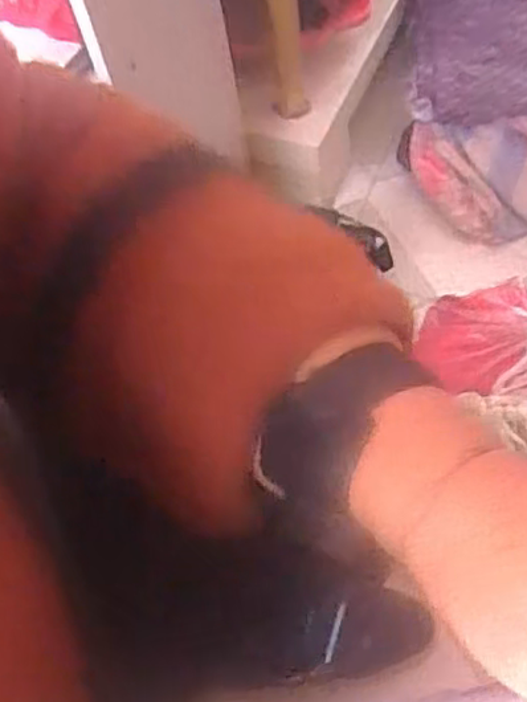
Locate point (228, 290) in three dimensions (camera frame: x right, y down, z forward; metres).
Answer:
(-0.009, -0.016, 0.259)

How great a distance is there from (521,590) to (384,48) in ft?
3.57

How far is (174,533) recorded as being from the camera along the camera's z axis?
32.1 cm

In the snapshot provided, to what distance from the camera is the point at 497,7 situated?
3.561 feet

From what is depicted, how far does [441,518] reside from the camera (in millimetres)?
198

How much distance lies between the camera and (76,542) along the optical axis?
325 mm

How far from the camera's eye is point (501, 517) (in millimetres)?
187

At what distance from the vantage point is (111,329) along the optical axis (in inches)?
10.98

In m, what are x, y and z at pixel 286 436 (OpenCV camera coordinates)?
(0.008, 0.029, 0.247)

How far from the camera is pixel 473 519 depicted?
19.0cm

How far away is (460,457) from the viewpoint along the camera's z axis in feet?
0.69

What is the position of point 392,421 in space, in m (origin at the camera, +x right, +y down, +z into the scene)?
(0.038, 0.022, 0.221)

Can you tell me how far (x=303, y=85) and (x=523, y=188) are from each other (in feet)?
1.01

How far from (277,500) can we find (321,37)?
2.819 ft

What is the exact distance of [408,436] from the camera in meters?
0.22
